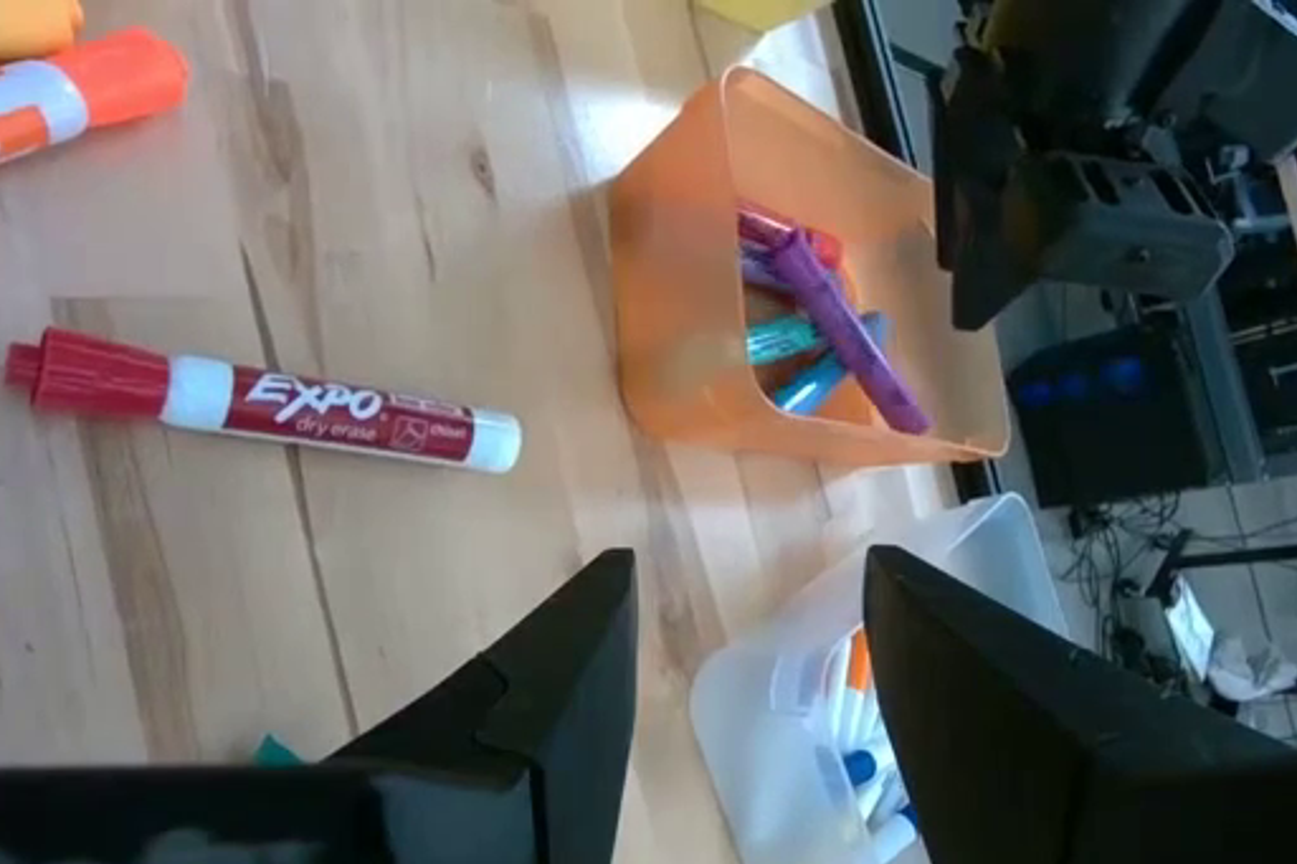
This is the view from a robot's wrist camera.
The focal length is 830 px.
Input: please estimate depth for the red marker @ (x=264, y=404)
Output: 19.7 centimeters
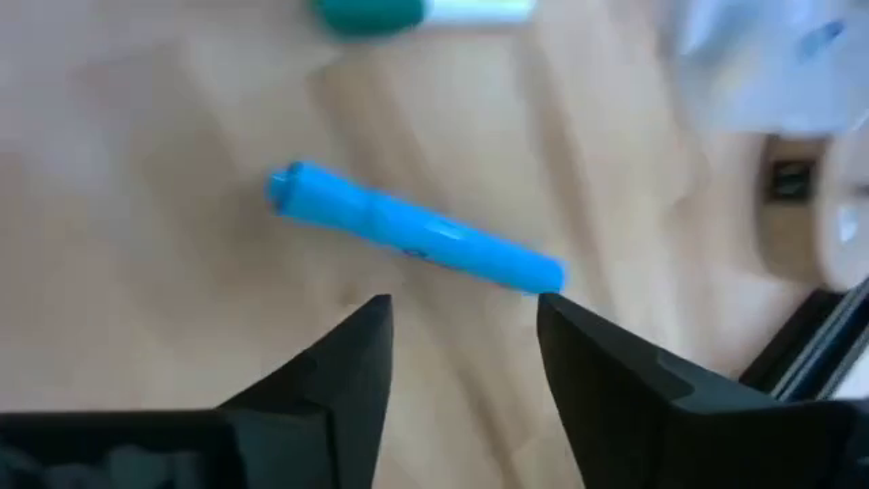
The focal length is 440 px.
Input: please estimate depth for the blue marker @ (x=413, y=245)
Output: 14.9 centimeters
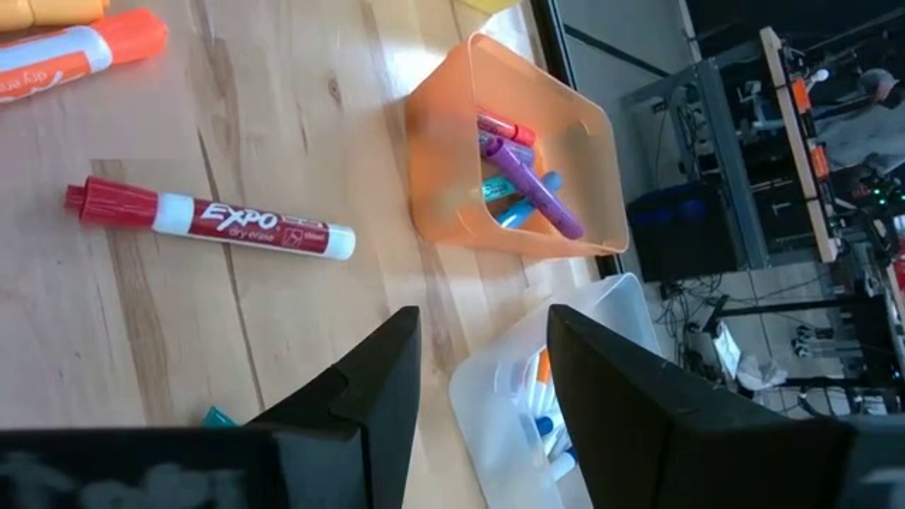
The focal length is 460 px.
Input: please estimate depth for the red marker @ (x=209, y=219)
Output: 19.5 centimeters
